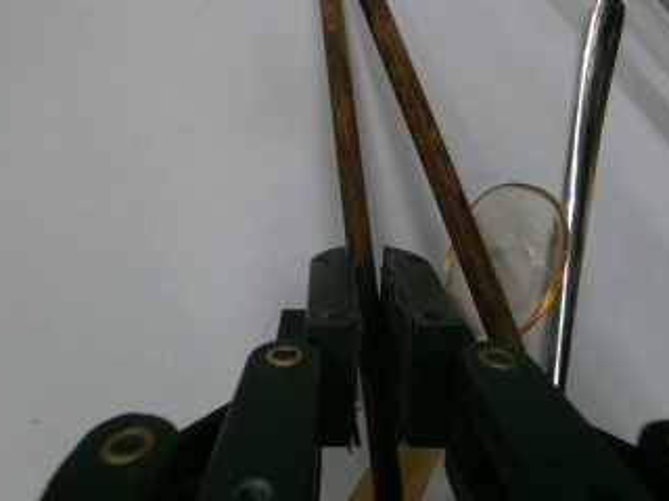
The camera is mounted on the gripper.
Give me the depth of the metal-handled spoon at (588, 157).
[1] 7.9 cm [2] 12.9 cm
[2] 12.9 cm
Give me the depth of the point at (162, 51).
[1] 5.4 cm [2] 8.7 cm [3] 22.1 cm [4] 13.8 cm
[4] 13.8 cm
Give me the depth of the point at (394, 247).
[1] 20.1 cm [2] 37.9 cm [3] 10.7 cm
[3] 10.7 cm
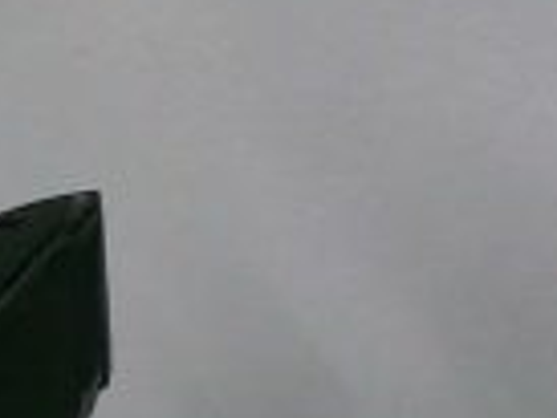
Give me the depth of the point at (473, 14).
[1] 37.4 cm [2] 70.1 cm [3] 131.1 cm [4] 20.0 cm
[4] 20.0 cm
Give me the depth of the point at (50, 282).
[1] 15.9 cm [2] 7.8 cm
[2] 7.8 cm
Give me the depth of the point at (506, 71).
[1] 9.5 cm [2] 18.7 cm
[2] 18.7 cm
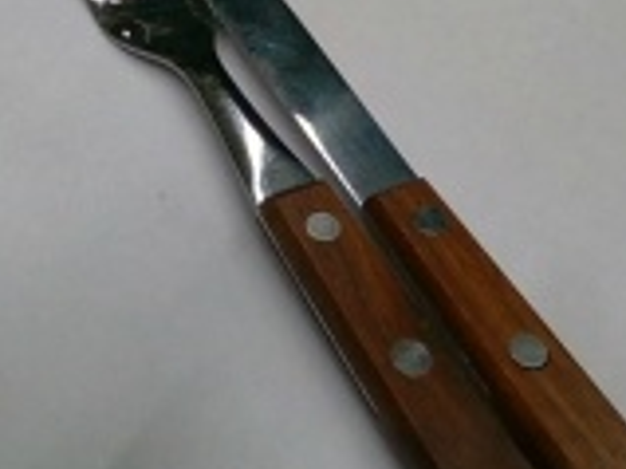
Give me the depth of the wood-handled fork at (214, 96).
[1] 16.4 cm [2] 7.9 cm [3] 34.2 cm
[1] 16.4 cm
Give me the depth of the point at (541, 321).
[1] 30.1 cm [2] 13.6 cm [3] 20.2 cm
[2] 13.6 cm
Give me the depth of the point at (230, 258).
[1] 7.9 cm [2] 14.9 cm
[2] 14.9 cm
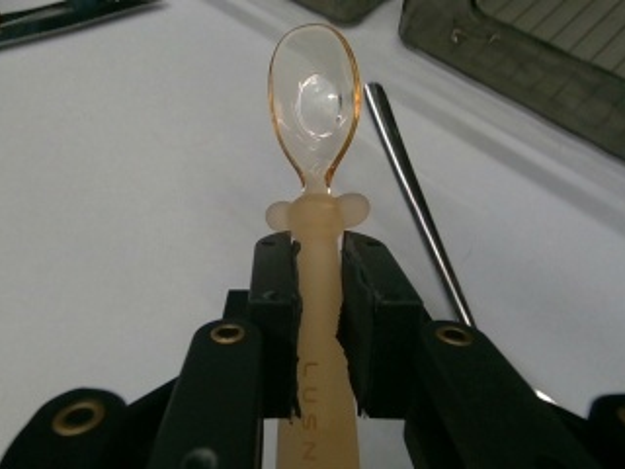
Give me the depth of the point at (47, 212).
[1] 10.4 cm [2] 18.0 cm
[2] 18.0 cm
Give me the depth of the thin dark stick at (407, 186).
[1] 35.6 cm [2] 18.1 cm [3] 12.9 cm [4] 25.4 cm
[2] 18.1 cm
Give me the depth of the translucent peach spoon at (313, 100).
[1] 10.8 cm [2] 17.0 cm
[1] 10.8 cm
